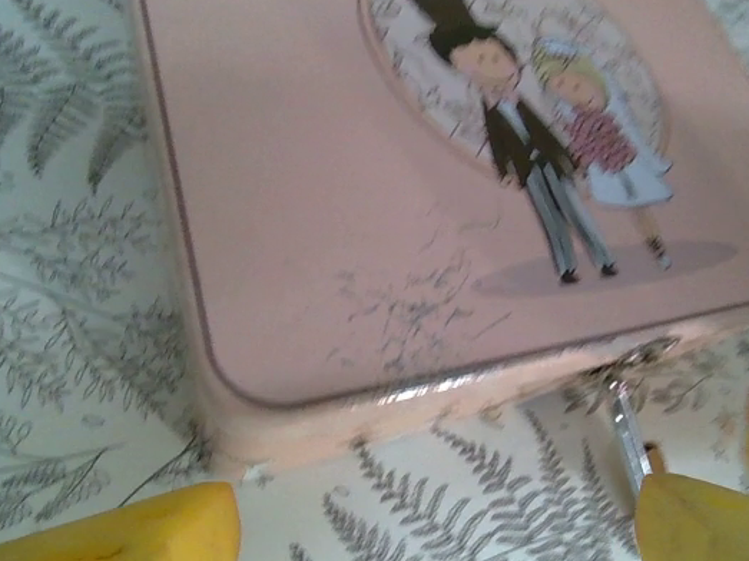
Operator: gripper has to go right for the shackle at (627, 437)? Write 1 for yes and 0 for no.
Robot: 1
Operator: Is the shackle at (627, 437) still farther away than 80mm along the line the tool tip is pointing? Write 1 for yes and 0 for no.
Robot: 1
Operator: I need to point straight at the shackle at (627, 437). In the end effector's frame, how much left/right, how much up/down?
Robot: right by 84mm, down by 85mm
